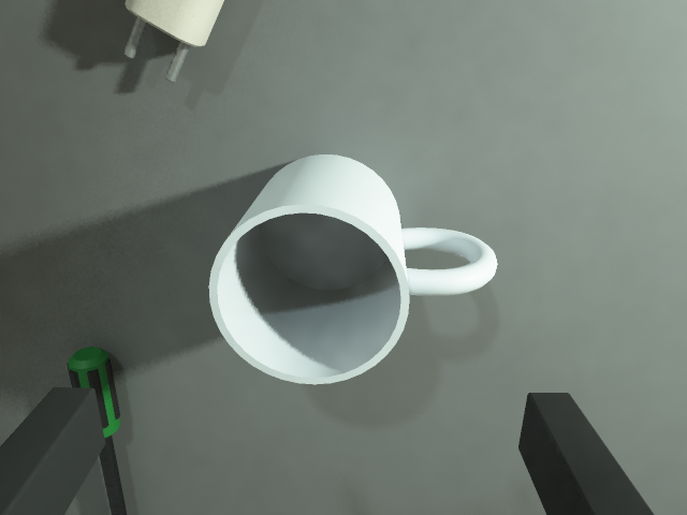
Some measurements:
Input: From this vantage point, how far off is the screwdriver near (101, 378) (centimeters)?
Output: The range from the camera to the screwdriver near (101, 378) is 28.7 cm.
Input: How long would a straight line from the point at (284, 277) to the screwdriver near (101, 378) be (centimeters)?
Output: The distance of the point at (284, 277) from the screwdriver near (101, 378) is about 11.6 cm.
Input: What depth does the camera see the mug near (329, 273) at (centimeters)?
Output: Relative to the camera, the mug near (329, 273) sits at a depth of 26.9 cm.
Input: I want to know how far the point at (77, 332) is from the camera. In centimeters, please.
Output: The depth of the point at (77, 332) is 29.6 cm.
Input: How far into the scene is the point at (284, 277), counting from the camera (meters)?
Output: Relative to the camera, the point at (284, 277) sits at a depth of 0.268 m.
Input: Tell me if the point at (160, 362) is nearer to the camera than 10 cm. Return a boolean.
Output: false
